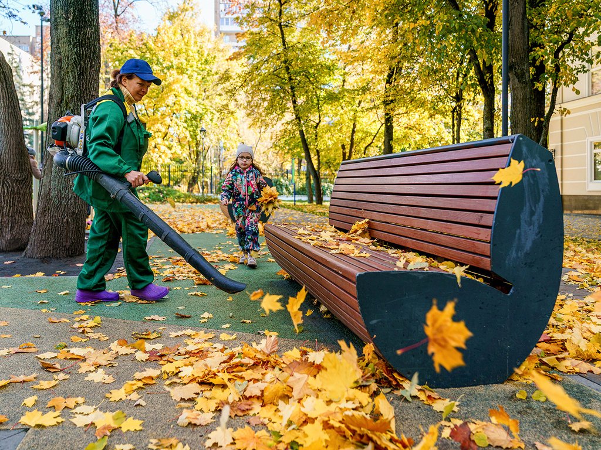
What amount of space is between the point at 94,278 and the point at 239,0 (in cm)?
1656

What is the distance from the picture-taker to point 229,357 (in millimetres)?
2803

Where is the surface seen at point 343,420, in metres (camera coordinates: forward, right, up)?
(1.87, 0.17, -0.77)

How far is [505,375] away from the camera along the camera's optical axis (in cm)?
242

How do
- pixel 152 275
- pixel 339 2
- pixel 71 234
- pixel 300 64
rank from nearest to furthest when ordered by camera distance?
pixel 152 275 → pixel 71 234 → pixel 339 2 → pixel 300 64

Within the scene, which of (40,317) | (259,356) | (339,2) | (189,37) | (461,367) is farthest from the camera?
(189,37)

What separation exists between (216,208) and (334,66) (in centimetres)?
694

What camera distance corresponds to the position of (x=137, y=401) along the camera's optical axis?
232cm

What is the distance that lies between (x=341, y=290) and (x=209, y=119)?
87.4 feet

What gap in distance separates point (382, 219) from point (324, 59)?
49.0 ft

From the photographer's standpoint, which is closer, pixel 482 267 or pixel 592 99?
pixel 482 267

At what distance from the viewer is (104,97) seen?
12.8ft

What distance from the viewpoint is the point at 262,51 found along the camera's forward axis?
54.6ft

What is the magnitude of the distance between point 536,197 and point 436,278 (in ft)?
2.26

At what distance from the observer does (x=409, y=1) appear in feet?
34.7

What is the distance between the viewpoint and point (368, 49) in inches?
569

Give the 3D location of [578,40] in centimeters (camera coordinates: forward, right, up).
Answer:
(1019, 596, 396)

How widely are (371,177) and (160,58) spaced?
22.9 metres

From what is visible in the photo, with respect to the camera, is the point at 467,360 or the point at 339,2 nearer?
the point at 467,360

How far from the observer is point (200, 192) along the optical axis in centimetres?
3281

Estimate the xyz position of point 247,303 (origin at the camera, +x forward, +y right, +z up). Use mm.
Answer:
(4336, -485, -715)

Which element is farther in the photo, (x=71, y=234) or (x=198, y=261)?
(x=71, y=234)

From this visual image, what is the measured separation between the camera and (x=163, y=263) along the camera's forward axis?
6500mm
